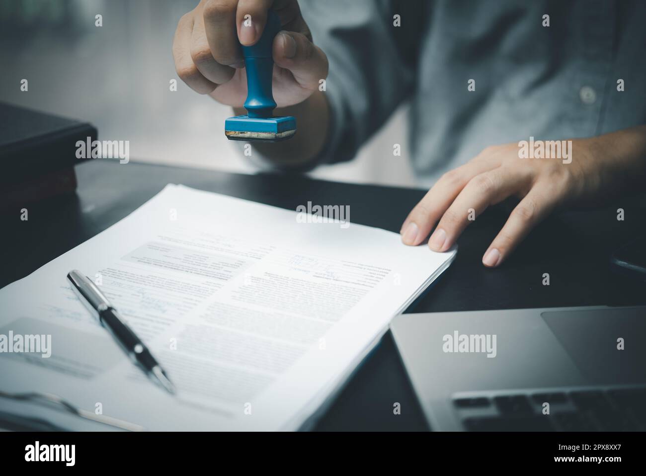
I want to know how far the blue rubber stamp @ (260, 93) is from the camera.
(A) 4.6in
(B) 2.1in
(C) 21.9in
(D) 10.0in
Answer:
C
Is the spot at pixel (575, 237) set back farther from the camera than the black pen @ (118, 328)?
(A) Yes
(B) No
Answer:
A
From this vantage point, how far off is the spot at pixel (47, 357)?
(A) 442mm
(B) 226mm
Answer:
A
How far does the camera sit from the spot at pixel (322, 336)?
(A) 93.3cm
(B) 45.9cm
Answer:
B
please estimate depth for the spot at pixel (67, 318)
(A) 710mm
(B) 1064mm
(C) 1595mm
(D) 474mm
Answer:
D
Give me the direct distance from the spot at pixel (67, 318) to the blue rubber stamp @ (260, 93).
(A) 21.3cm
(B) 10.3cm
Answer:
A
